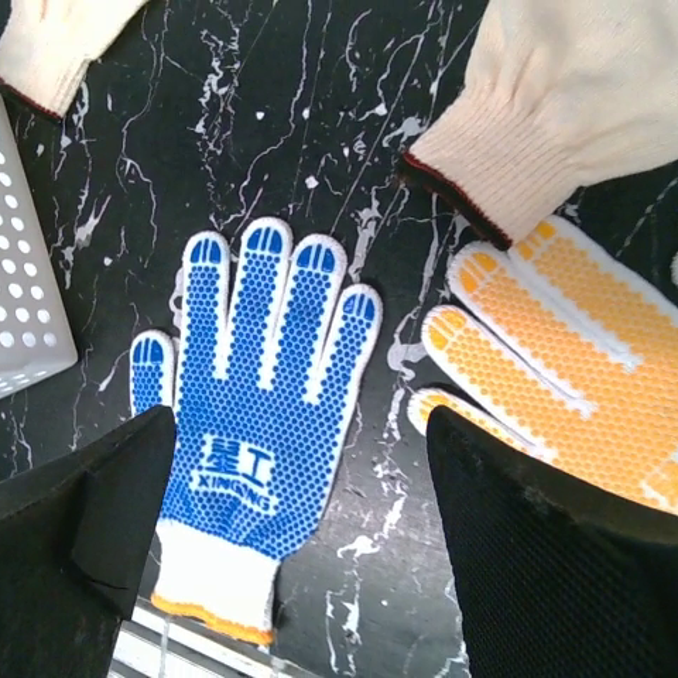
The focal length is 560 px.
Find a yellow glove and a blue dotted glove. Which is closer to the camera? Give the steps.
Yellow glove: pixel (586, 370), depth ≈ 23.9 cm
Blue dotted glove: pixel (263, 396), depth ≈ 29.7 cm
Comparison: 23.9 < 29.7
Answer: yellow glove
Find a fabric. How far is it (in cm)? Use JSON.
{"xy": [589, 92], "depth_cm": 23.2}
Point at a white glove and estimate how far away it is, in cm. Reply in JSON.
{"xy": [50, 41], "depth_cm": 33.3}
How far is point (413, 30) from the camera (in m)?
0.27
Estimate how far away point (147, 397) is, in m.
0.32
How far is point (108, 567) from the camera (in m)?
0.10
